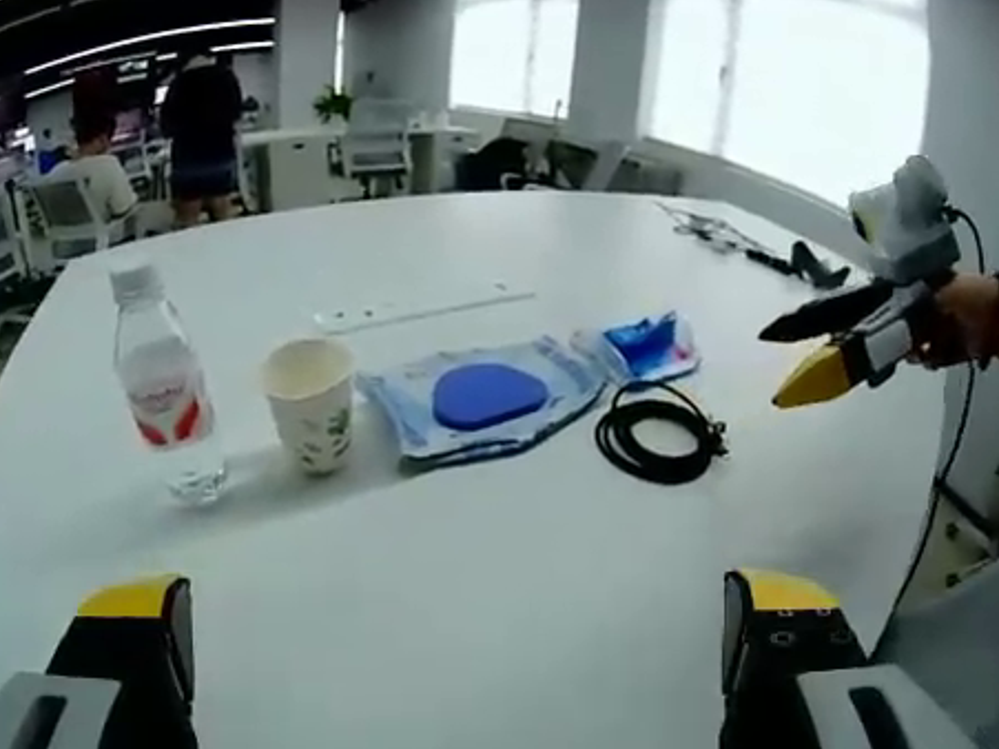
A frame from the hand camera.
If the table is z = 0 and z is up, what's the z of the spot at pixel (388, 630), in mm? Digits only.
0
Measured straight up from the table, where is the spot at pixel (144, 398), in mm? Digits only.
103
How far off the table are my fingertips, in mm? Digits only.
141
